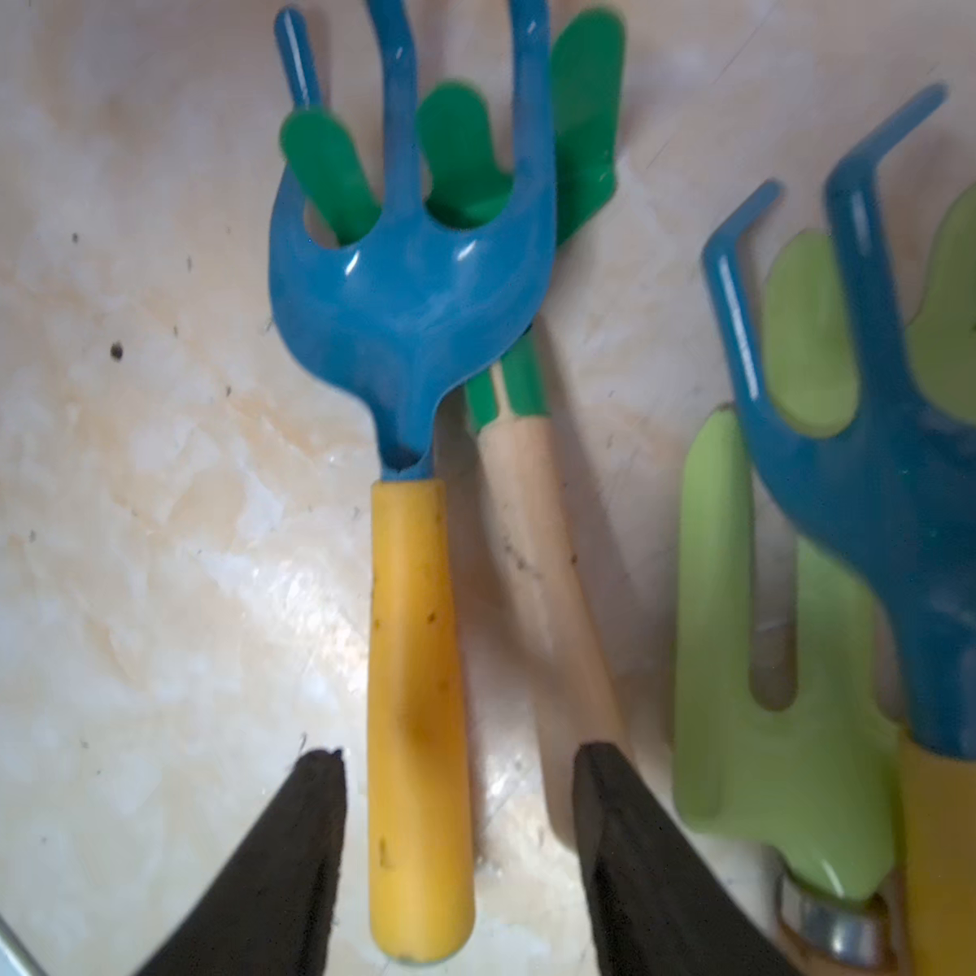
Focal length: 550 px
How much distance separates the camera from the yellow handle near (415, 642)?
11.8 centimetres
Homework: given the wrist camera view, must the robot's hand move up or down to point directly at the pale wooden handle near (538, 507)?
up
How far forward is the light green fork near (755, 718), measured from the fingertips along where the gripper points?
2.7 centimetres
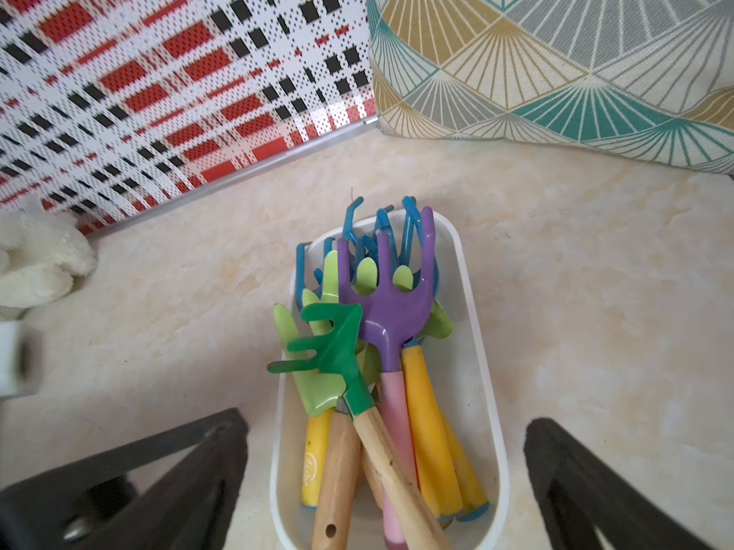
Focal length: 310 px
How much distance separates the camera from the dark green rake near (335, 350)?
22.2 centimetres
How far forward is the storage box near (482, 381), measured from the fingertips along where the gripper points?
9.0 centimetres
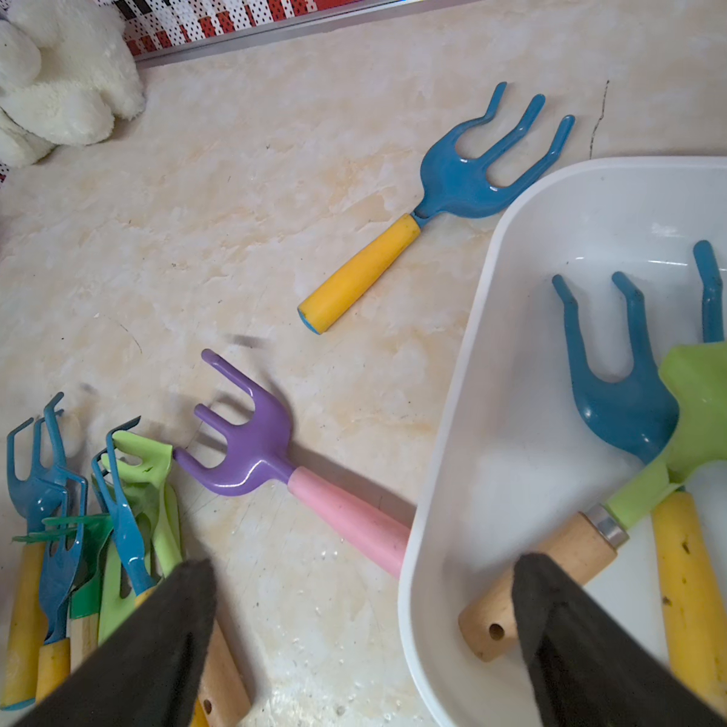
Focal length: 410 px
How much distance separates the camera from the blue rake near (623, 403)?
20.4 centimetres
How far forward is the storage box near (528, 265), measured from the fingertips along where the gripper points?
17.1 centimetres
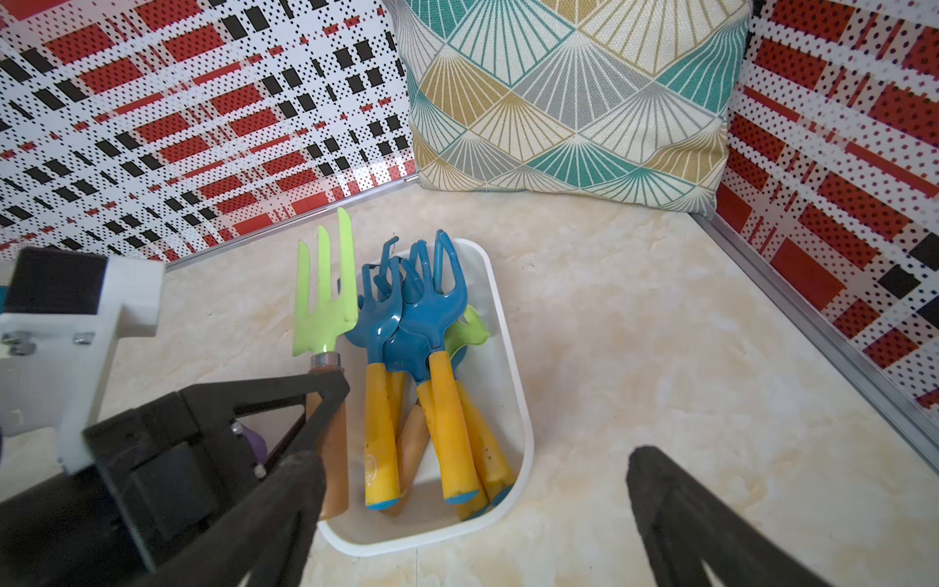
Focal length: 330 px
How much distance separates the camera from the storage box near (508, 366)?
25.9 centimetres
